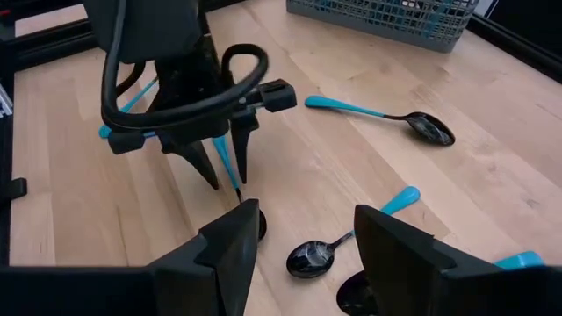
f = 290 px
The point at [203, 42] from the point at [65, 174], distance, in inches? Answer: Looks like 10.4 in.
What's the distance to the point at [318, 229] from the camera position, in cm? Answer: 30.1 cm, roughly.
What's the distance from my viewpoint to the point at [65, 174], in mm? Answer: Estimated at 356 mm.
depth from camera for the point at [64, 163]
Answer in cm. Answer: Looks like 36.6 cm.
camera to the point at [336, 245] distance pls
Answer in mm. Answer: I'd say 288 mm.
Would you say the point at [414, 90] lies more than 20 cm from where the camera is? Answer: Yes
